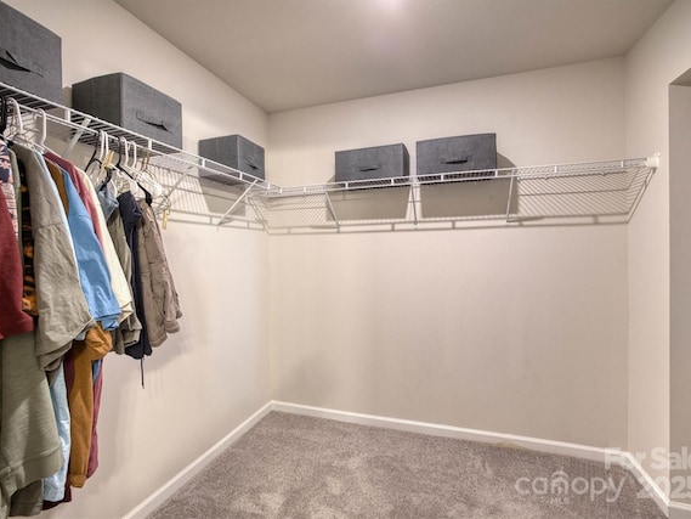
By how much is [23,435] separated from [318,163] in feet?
7.34

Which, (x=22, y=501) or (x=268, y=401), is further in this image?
(x=268, y=401)

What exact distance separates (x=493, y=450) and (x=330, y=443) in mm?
1046

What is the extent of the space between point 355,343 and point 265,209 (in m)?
1.26

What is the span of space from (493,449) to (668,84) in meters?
2.20

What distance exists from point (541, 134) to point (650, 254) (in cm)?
92

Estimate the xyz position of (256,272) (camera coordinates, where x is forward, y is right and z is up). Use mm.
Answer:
(2644, -677, -101)

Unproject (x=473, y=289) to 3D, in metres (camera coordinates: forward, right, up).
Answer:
(2.34, 0.85, -0.20)

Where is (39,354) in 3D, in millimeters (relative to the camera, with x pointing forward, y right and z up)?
(854, -759, -235)

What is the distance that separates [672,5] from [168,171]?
8.41 ft

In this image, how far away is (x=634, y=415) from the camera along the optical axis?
2026 mm

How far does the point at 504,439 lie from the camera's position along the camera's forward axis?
228cm

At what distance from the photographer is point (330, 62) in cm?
209

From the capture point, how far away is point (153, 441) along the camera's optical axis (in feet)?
5.75

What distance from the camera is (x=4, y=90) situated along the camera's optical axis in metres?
1.01

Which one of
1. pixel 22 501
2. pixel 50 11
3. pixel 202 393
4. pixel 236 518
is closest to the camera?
pixel 22 501

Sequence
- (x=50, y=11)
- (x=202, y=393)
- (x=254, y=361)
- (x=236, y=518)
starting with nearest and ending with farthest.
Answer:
(x=50, y=11) < (x=236, y=518) < (x=202, y=393) < (x=254, y=361)

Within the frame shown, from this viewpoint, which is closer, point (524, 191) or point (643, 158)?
point (643, 158)

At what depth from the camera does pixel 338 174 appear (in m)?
2.35

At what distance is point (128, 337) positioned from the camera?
1.23m

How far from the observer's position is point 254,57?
2.03 metres

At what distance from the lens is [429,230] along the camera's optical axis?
7.93 ft
